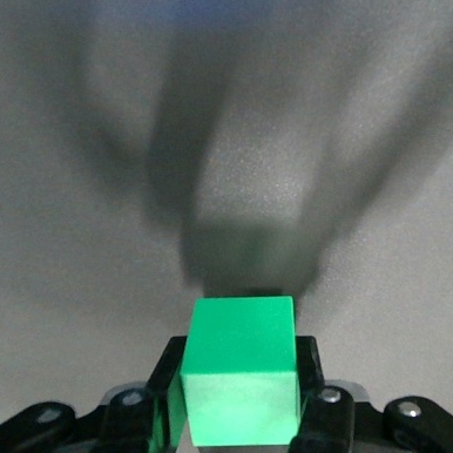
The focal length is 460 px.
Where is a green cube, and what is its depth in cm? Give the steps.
Location: (238, 372)
Edge pixels: (237, 298), (241, 445)
Size in the image = sqrt((241 - 237)^2 + (445 - 298)^2) = 147 px
Real size ≈ 4.7 cm
Depth = focal length * real size / size in the image = 460 * 4.7 / 147 = 14.7 cm
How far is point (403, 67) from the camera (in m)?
0.13
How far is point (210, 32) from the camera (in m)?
0.12
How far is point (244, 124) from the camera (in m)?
0.14
